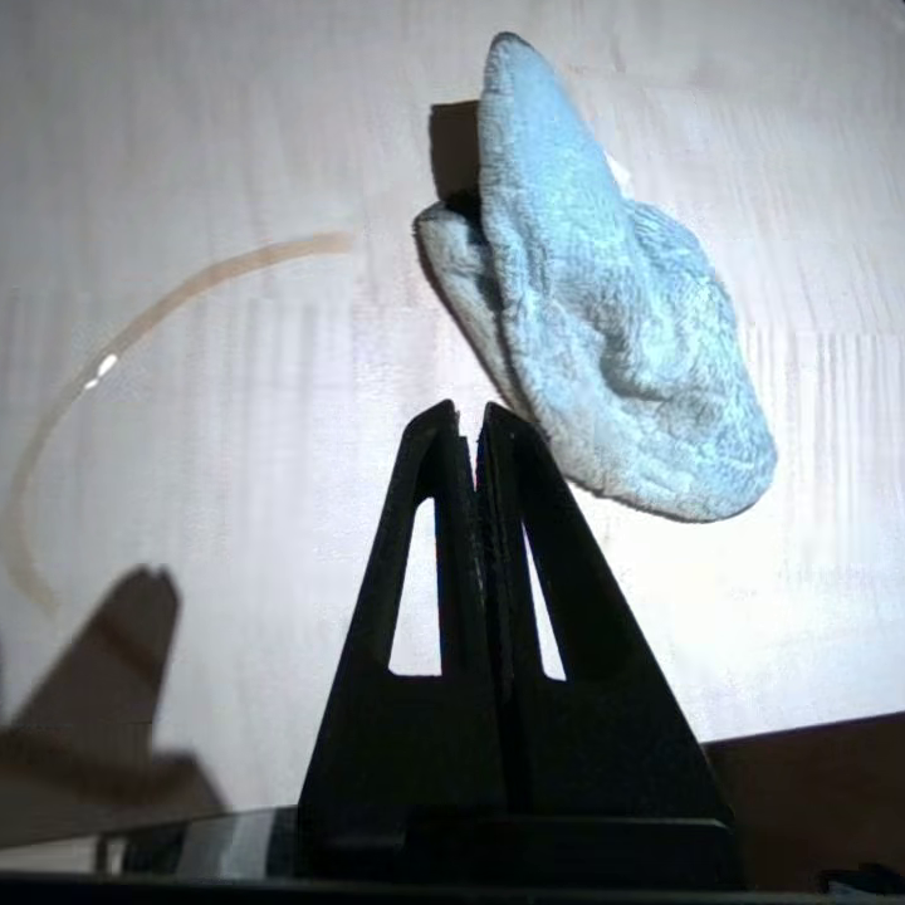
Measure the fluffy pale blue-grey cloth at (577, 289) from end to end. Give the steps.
True size ≈ 19.4 cm
Edge pixels: (480, 168), (750, 505)
Size in pixels = √((750 - 480)² + (505 - 168)²) = 432 px
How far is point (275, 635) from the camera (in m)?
0.312
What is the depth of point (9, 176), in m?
0.300
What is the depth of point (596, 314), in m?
0.332
